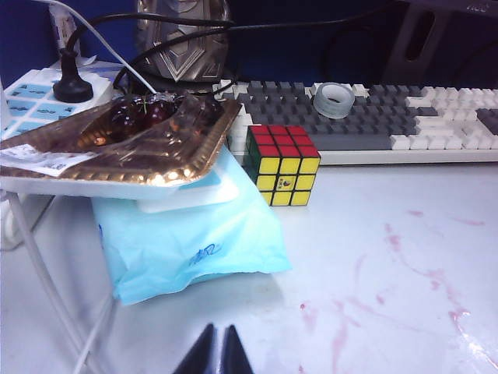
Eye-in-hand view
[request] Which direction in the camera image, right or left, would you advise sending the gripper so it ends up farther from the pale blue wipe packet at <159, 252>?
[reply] Right
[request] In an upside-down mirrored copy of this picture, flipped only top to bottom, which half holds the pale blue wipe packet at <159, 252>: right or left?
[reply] Left
